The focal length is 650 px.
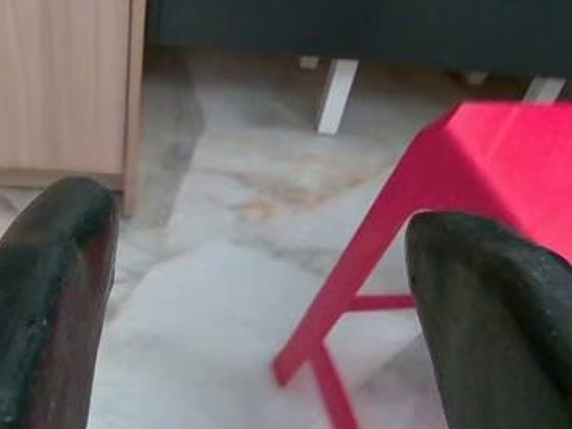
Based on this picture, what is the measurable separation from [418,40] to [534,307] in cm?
103.3

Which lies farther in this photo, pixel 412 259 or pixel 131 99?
pixel 131 99

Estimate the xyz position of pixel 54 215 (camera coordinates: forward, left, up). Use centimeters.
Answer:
(8.3, 3.1, 0.0)

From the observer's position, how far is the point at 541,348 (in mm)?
70

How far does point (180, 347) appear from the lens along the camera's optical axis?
0.855 metres

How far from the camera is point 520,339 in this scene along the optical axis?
0.073m

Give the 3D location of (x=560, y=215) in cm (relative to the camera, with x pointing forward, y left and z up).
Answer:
(48.0, -19.3, 0.0)

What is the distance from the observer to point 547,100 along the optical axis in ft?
4.176

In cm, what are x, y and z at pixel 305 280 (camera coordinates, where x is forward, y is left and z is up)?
(98.7, -2.7, -9.9)

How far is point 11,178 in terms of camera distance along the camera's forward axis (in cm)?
93.3

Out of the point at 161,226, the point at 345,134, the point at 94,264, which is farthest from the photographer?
the point at 345,134

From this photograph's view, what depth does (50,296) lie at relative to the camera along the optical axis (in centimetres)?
6.7

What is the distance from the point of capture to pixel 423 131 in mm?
579

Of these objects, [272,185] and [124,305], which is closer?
[124,305]

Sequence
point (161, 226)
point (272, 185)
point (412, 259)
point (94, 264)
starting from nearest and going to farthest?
point (94, 264) < point (412, 259) < point (161, 226) < point (272, 185)

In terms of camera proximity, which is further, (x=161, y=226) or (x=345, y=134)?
(x=345, y=134)

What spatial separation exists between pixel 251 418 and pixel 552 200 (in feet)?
1.554

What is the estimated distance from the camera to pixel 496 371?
0.079 metres

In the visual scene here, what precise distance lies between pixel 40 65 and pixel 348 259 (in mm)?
457

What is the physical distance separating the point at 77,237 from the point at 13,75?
2.641 ft

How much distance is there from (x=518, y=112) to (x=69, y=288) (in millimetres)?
567

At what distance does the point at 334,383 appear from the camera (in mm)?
722

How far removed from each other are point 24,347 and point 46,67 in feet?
2.658
